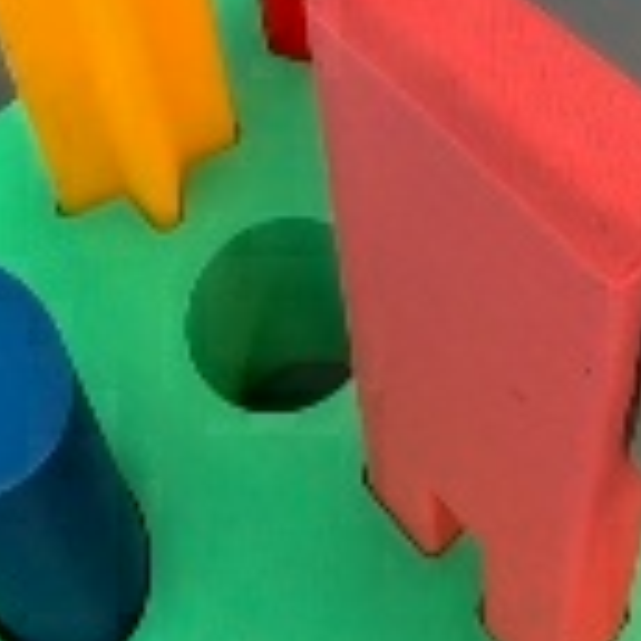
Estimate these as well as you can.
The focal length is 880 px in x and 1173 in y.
Question: Checking: how far is pixel 36,103 from pixel 565,443, in cm?
Answer: 17.0 cm

Question: So how far away from us is pixel 36,103 in this picture, in cm?
Answer: 24.6 cm

Question: distance from camera to pixel 537,415, in cm?
Answer: 13.2 cm

